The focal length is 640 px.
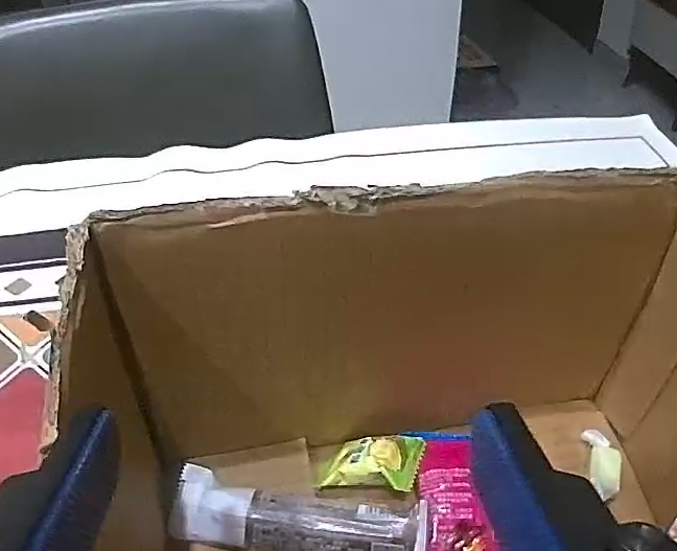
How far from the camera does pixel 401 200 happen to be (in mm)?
208

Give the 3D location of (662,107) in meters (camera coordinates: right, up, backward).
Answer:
(1.247, 0.623, -2.172)

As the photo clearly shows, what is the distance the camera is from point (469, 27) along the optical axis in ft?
8.728

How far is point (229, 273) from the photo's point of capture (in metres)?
0.213

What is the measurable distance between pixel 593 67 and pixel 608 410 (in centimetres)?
250.0

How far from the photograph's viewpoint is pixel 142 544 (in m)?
0.206

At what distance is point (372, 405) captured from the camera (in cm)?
28.0

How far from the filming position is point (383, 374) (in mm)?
267

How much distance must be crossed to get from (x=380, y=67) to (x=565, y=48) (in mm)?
1645

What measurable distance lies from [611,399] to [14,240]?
398 mm

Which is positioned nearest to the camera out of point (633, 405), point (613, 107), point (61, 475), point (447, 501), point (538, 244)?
point (61, 475)

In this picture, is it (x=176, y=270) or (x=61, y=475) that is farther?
(x=176, y=270)

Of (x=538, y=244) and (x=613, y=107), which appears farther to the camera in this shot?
(x=613, y=107)

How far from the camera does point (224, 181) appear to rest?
47.4cm

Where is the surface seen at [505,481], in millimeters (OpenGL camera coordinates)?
(28, -34, -101)

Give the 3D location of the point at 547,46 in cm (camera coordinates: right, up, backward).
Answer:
(92.5, 98.2, -257.1)

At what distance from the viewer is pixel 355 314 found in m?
0.237

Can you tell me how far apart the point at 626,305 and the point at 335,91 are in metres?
1.145

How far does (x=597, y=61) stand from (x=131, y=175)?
2.525m

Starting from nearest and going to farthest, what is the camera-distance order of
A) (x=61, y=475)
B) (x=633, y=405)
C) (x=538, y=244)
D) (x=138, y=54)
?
(x=61, y=475) < (x=538, y=244) < (x=633, y=405) < (x=138, y=54)

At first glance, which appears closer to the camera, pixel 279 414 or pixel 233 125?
pixel 279 414

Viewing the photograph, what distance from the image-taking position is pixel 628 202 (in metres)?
0.224

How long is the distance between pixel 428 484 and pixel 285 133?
0.357 m
